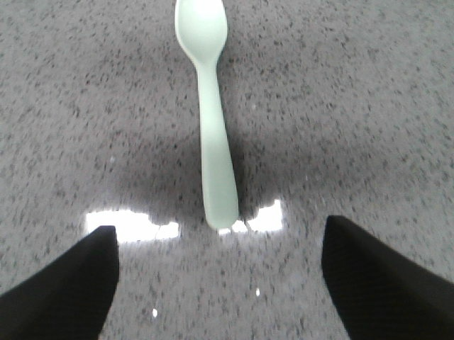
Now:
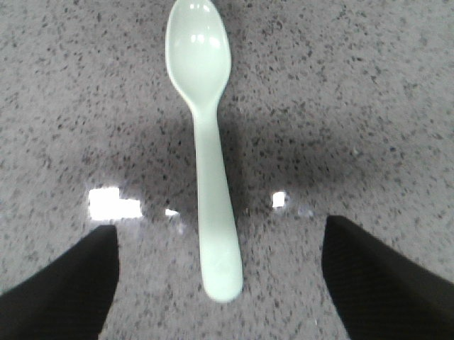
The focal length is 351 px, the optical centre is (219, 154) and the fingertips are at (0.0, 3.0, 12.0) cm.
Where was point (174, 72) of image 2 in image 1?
[180, 30]
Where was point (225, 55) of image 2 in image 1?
[223, 21]
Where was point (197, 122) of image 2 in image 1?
[200, 75]
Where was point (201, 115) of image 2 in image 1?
[204, 69]
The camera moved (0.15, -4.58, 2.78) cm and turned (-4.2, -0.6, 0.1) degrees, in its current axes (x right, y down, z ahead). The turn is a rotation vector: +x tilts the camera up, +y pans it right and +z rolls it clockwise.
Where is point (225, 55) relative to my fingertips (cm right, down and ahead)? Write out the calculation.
Same point in image 1: (223, 21)
Lens distortion: small
Without the rotation = (223, 21) rotated by (4.2, 0.6, -0.1) degrees = (227, -9)
Parallax in y = -9 - 55 = -64 px
Pixels from centre = -9 - 154 = -163 px
Depth = (focal length × move down - pixels from centre × move ahead) / parallax = (351 × (-4.58) - (-163) × 2.78) / (-64) = (-1607.58 - (-453.14)) / (-64) = -1154.44 / (-64) = 18.0 cm
Right of the camera = (x - centre x) × depth / focal length = (225 - 219) × 18.0 / 351 = 0.3 cm
Down from the camera = (y - centre y) × depth / focal length = (55 - 154) × 18.0 / 351 = -5.1 cm
Offset = (right, down, depth) - fingertips = (0.3, -5.1, 18.0) - (0.0, 3.0, 12.0) = (0.3, -8.1, 6.0) cm
Would closing now pinch that exact spot? no
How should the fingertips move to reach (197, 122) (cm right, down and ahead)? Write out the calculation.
Same point in image 1: (200, 75)
Lens distortion: small
Without the rotation = (200, 75) rotated by (4.2, 0.6, -0.1) degrees = (203, 48)
Parallax in y = 48 - 122 = -74 px
Pixels from centre = 48 - 154 = -106 px
Depth = (focal length × move down - pixels from centre × move ahead) / parallax = (351 × (-4.58) - (-106) × 2.78) / (-74) = (-1607.58 - (-294.68)) / (-74) = -1312.9 / (-74) = 17.7 cm
Right of the camera = (x - centre x) × depth / focal length = (197 - 219) × 17.7 / 351 = -1.1 cm
Down from the camera = (y - centre y) × depth / focal length = (122 - 154) × 17.7 / 351 = -1.6 cm
Offset = (right, down, depth) - fingertips = (-1.1, -1.6, 17.7) - (0.0, 3.0, 12.0) = (-1.1, -4.6, 5.7) cm
Would closing now pinch that exact spot? no
